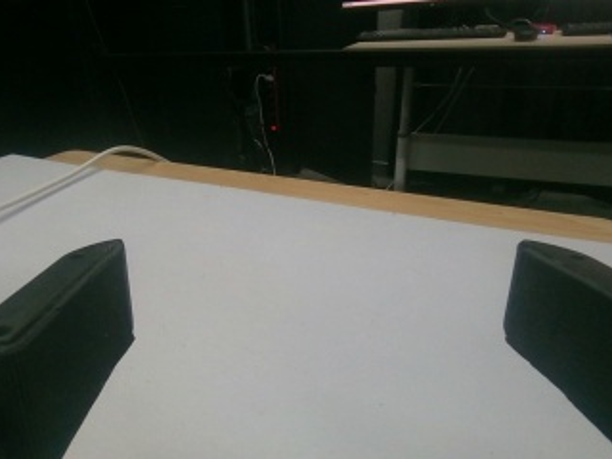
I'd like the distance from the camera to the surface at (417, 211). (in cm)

43.8 centimetres

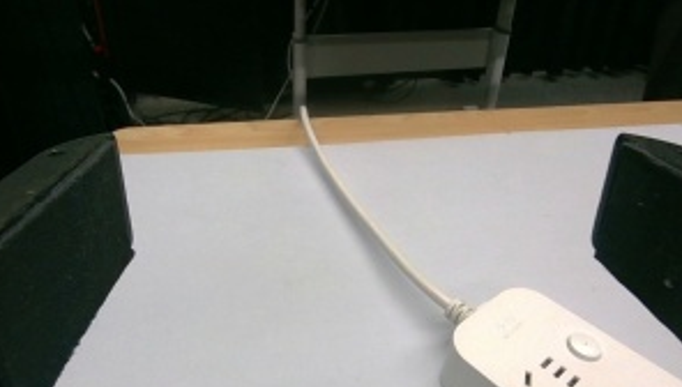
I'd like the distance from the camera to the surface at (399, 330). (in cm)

28.7 centimetres

